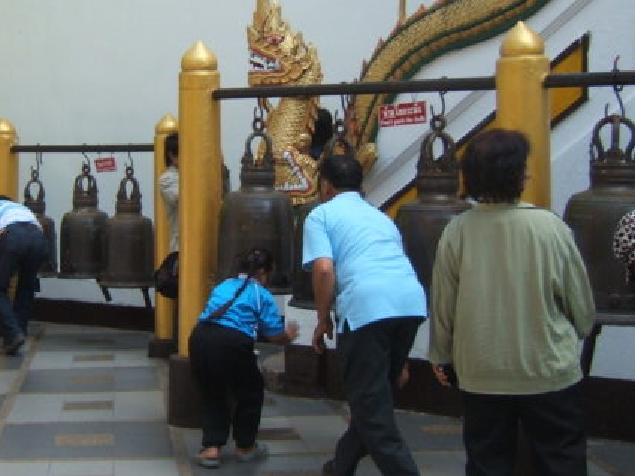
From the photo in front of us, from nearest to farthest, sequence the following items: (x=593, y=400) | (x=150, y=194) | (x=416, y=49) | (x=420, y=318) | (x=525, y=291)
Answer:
1. (x=525, y=291)
2. (x=420, y=318)
3. (x=593, y=400)
4. (x=416, y=49)
5. (x=150, y=194)

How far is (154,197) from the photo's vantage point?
30.0ft

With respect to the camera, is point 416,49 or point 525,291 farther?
point 416,49

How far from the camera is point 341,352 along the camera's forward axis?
5.13 meters

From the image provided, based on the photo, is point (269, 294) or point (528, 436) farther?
point (269, 294)

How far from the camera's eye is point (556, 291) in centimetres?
423

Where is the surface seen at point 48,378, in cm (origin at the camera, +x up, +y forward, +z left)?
(-98, 798, 188)

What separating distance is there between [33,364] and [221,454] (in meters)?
3.00

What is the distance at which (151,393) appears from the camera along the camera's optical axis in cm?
754

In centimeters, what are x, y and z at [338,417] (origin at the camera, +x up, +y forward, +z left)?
(-107, 705, -12)

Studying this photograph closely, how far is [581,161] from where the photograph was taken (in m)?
6.95

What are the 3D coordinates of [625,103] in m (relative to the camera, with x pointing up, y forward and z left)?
(0.76, 6.70, -1.72)

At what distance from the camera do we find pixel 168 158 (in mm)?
8280

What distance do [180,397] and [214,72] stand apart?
184 centimetres

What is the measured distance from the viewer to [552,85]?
17.4 feet

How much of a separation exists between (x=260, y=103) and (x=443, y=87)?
111cm

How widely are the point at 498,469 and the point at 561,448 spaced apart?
25cm

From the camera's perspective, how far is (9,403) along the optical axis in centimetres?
716

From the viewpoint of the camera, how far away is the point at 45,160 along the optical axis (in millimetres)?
10483

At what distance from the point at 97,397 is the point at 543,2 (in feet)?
12.3

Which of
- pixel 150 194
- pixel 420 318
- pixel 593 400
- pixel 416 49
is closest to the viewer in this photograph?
pixel 420 318

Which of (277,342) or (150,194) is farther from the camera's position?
(150,194)

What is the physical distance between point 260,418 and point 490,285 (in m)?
2.59
